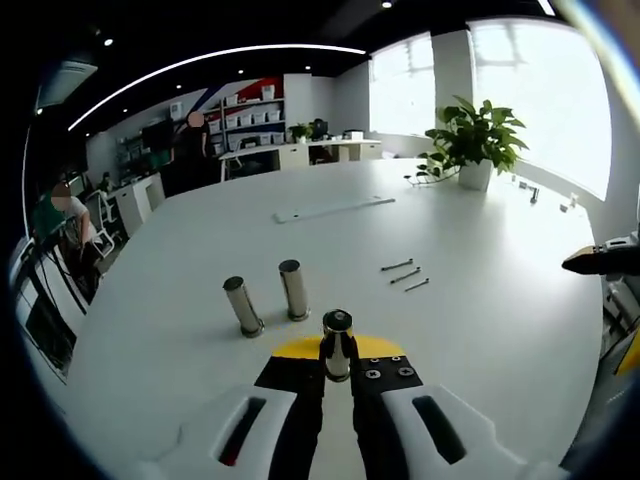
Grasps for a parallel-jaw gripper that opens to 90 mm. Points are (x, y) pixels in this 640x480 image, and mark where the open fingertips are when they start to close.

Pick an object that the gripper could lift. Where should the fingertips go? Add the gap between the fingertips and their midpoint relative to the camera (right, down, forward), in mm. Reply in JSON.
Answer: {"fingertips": [[223, 314], [262, 298]], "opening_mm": 42, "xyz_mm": [-85, 59, 182]}

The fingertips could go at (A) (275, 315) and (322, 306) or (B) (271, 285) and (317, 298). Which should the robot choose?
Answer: B

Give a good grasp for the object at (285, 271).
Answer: [[273, 294], [315, 286]]

